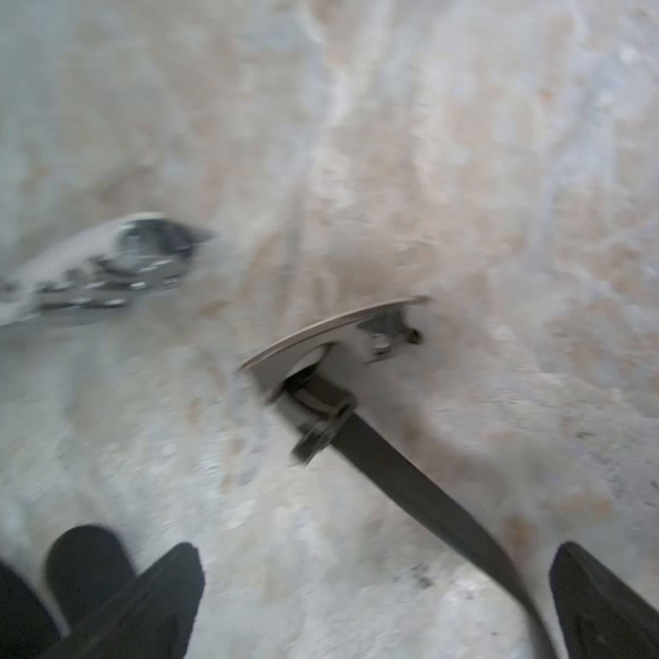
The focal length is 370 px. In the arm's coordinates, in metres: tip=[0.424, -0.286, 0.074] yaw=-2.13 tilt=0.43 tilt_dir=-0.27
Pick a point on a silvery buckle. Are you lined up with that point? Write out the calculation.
Silvery buckle: at (339, 353)
Going straight down, the gripper lands at: (400, 465)
Error right in the image: about -0.024 m
Error up in the image: about 0.043 m
Image right, in the arm's axes = (cos(yaw), sin(yaw)) = (cos(-2.13), sin(-2.13)) = (-0.531, -0.848)
Image up, in the arm's axes = (-sin(yaw), cos(yaw)) = (0.848, -0.531)
Move = error right * image right + error up * image up = -0.024 * (-0.531, -0.848) + 0.043 * (0.848, -0.531) = (0.049, -0.002) m
New position = tip + move = (0.424, -0.286) + (0.049, -0.002) = (0.473, -0.288) m
Distance to move = sqrt(0.049^2 + (-0.002)^2) = 0.049 m
Lined up (within 0.02 m)? 0.049 >= 0.02, so no
